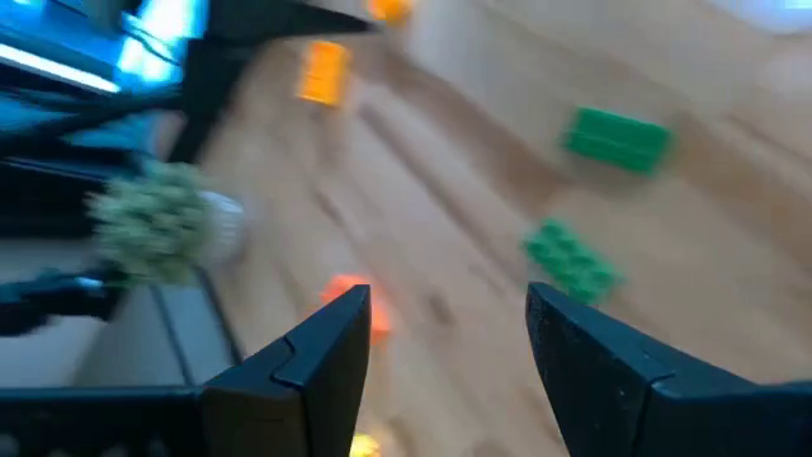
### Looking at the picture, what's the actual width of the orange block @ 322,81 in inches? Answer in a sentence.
The true width of the orange block @ 322,81 is 1.8 in.

